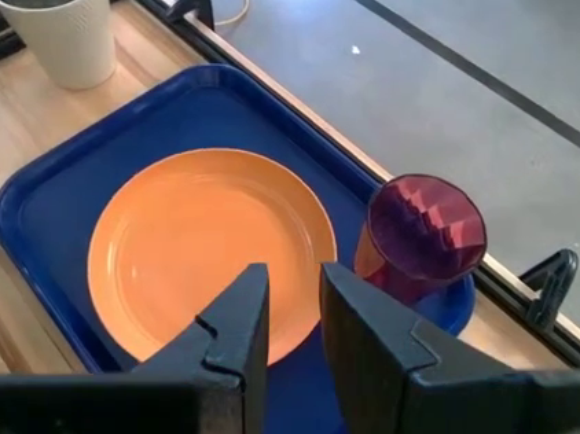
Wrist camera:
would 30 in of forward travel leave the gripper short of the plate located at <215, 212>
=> No.
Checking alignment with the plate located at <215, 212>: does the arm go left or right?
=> left
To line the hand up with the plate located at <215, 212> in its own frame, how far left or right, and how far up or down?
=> Left by 2.3 in and down by 5.1 in.
